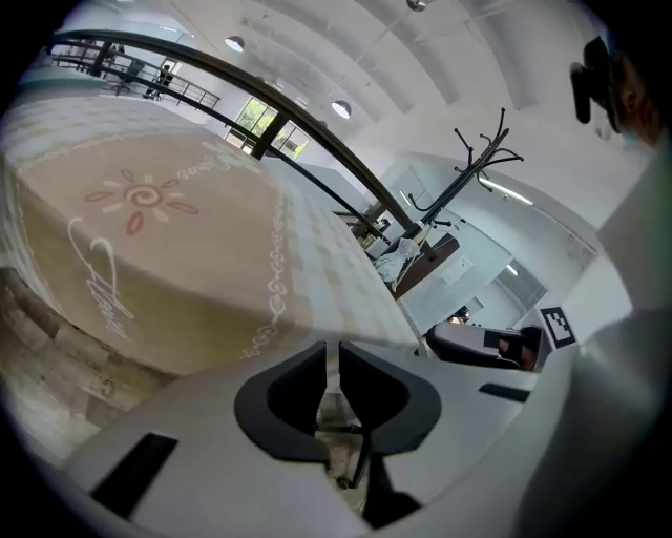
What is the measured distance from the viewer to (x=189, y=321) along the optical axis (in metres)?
0.10

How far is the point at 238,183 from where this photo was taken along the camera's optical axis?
249 millimetres

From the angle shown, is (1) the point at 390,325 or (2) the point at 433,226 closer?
(1) the point at 390,325

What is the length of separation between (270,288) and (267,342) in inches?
2.08

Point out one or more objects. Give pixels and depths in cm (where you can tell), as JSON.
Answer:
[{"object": "curved black railing", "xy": [332, 143], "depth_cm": 66.0}, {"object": "white ceiling", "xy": [420, 63]}, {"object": "black coat stand", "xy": [467, 173], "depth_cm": 54.7}]

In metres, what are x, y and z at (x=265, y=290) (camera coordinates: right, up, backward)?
(-0.064, -0.020, -0.139)

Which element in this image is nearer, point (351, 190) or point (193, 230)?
point (193, 230)

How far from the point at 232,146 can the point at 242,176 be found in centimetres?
27.7

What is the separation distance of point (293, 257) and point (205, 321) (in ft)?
0.42

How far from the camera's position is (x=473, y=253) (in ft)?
9.46

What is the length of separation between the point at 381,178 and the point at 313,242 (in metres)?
3.87

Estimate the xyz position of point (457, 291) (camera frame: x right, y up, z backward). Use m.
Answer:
(2.619, -0.495, -2.892)

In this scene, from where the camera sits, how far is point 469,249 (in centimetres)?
296.7

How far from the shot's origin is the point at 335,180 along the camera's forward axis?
2239 mm

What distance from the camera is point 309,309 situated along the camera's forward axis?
0.16 meters

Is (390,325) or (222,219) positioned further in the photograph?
(390,325)

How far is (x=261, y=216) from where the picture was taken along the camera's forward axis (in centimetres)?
22.5

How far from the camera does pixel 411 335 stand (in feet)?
0.98
